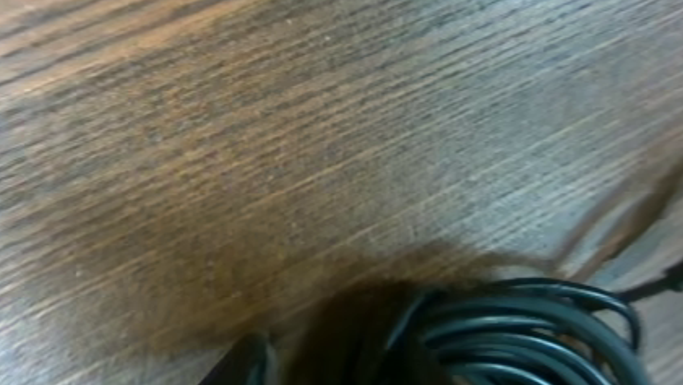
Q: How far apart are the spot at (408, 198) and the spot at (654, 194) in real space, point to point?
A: I'd say 0.071 metres.
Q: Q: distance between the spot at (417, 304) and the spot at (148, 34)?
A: I get 0.072 metres.
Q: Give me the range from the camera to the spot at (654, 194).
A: Depth: 0.133 metres.
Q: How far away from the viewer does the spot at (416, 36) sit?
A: The depth is 0.097 metres.
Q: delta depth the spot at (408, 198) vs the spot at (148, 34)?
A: Around 0.025 metres deeper.
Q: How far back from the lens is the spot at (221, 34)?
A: I'd say 0.085 metres.
